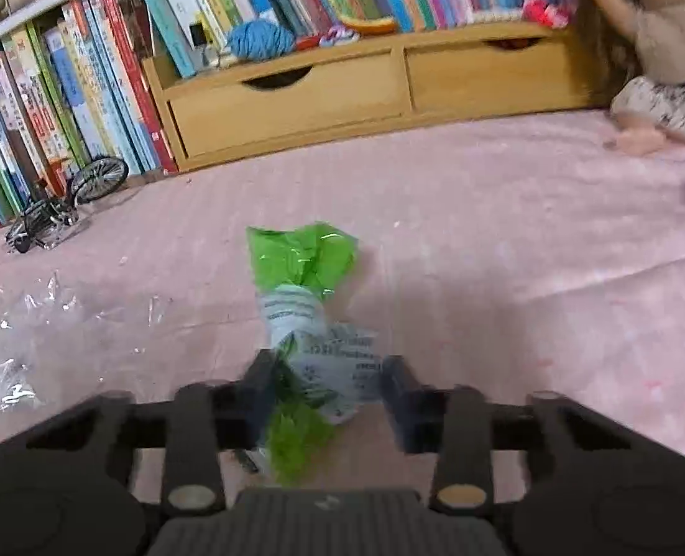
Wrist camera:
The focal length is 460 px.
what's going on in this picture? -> a gripper is reaching toward a crumpled green and white wrapper on a pink cloth surface, with a toy bicycle, some clear plastic, and books around a wooden unit with drawers behind it.
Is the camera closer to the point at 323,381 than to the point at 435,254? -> yep
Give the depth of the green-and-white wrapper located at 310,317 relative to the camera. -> 14.2 cm
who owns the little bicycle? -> can't tell from the photo
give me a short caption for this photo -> a gripper closes in on a twisted wrapper in front of a row of books.
